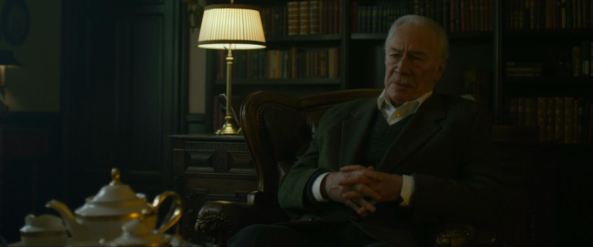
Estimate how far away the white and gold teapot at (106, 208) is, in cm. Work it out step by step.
Edge pixels: (45, 206), (182, 206)
Actual span ≈ 26.4 cm
Apparent span = 182 - 45 = 137 px
Focal length ≈ 610 px
Depth = focal length · actual span / apparent span = 610 · 26.4 / 137 = 117.5 cm
